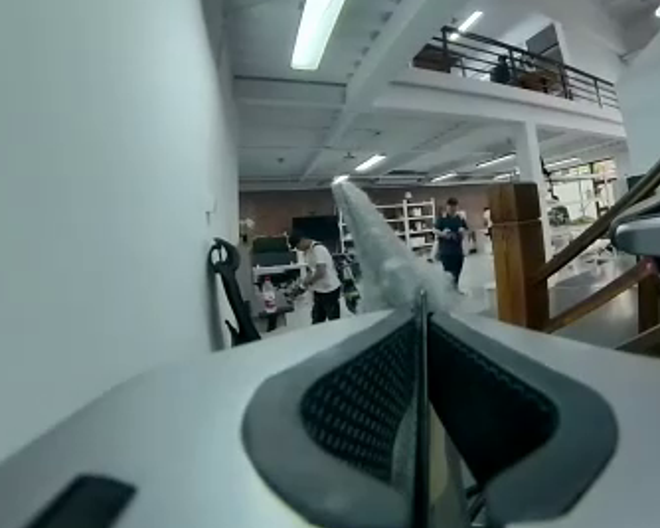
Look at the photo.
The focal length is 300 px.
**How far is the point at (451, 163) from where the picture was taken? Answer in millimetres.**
Approx. 4909 mm.

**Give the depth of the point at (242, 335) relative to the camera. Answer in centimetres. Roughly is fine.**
Approx. 175 cm.

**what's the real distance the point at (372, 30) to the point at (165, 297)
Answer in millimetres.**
Approx. 2101 mm.

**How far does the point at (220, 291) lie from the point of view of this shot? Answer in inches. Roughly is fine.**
Approx. 79 in.

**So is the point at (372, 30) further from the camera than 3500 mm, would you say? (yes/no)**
No.

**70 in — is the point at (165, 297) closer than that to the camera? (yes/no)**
Yes.

